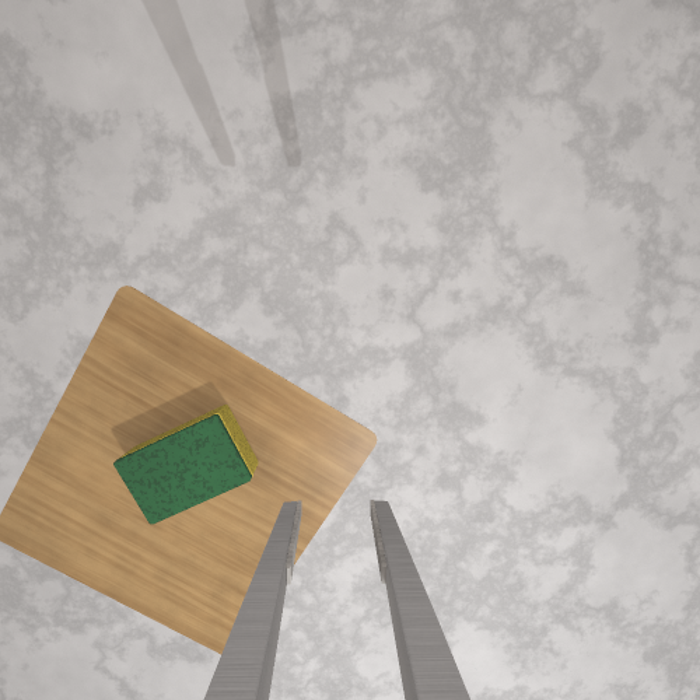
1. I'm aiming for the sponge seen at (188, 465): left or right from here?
Left.
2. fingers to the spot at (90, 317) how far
0.307 metres.
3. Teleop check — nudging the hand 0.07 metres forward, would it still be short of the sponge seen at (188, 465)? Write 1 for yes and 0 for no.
1
